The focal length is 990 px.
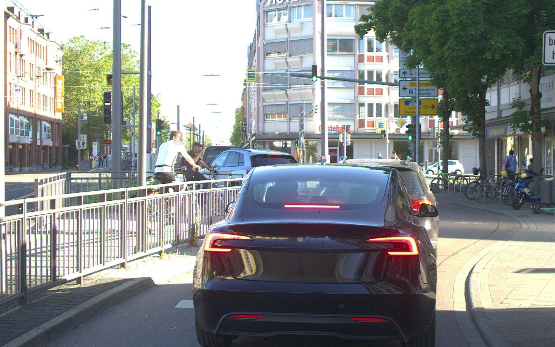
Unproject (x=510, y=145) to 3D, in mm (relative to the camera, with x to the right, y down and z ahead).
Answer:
(11969, -1237, 50471)

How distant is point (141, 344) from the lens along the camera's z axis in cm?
805

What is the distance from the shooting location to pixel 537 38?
2864 centimetres

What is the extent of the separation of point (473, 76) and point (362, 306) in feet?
88.7

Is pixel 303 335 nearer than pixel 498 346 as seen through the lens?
Yes

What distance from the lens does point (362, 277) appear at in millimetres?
6842

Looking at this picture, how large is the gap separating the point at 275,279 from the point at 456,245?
10031 mm

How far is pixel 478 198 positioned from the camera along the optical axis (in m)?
35.3

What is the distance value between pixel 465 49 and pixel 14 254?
2114cm

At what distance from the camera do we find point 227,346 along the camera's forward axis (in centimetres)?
759

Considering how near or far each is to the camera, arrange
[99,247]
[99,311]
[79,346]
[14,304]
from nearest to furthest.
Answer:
[79,346]
[14,304]
[99,311]
[99,247]

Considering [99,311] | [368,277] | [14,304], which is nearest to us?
[368,277]

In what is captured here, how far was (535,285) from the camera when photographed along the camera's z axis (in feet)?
37.7

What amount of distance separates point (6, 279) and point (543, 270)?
7691 millimetres

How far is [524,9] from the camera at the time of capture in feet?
91.1

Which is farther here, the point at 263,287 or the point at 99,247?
the point at 99,247

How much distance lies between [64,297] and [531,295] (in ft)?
16.3

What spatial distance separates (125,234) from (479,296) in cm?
407

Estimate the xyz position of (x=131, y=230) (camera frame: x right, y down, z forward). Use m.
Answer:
(-1.70, 0.71, 11.67)

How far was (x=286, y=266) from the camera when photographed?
6875mm

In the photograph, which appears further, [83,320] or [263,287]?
[83,320]

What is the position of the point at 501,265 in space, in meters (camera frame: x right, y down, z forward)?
(3.12, 1.31, 13.68)

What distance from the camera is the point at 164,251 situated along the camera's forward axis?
1302 cm
